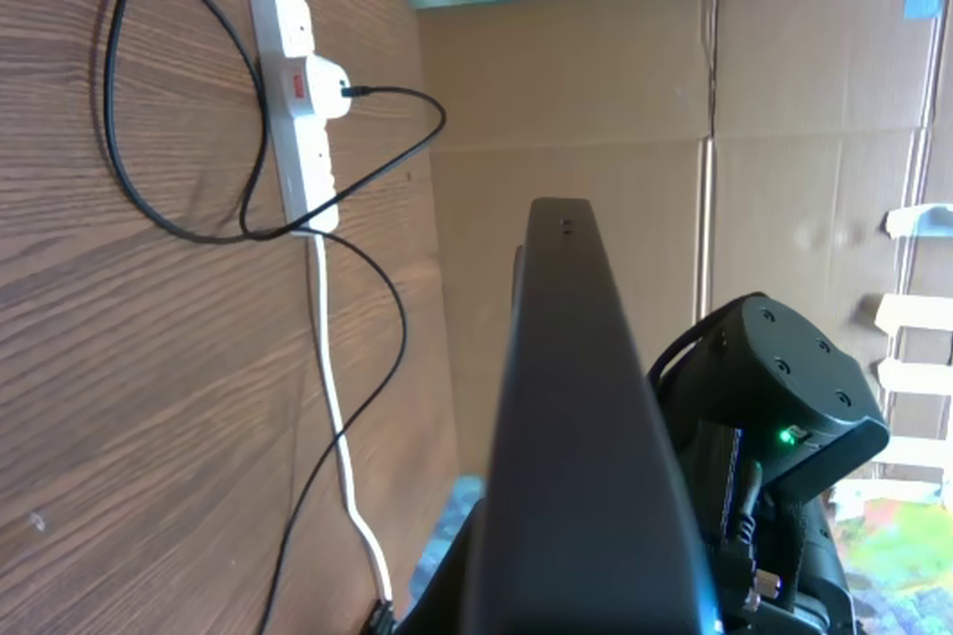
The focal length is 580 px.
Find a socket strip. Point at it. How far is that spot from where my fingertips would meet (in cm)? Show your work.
Where the fingertips would meet: at (517, 528), depth: about 9.5 cm
Socket strip: at (304, 79), depth: about 47.4 cm
Forward = object depth - fingertip depth = 47.4 - 9.5 = 37.9 cm
Right of the fingertips: about -17.8 cm
Down from the fingertips: about -23.3 cm
Total distance = sqrt(forward^2 + right^2 + down^2) = sqrt(37.9^2 + (-17.8)^2 + (-23.3)^2) = 47.9 cm
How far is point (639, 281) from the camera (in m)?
0.967
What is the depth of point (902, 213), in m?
0.886
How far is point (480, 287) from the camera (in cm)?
100.2
